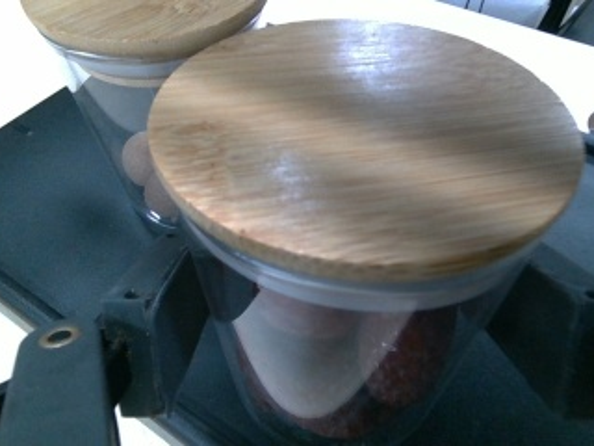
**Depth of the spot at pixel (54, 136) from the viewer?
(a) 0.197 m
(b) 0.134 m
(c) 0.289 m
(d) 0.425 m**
a

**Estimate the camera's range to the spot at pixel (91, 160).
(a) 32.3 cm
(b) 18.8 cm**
b

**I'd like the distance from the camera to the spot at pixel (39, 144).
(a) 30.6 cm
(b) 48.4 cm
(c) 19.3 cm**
c

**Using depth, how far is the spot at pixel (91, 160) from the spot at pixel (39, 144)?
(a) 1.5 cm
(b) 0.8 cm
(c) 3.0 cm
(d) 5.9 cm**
c

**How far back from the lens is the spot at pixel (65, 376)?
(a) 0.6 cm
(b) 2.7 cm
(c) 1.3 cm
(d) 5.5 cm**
d

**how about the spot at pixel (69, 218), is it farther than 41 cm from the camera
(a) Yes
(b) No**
b

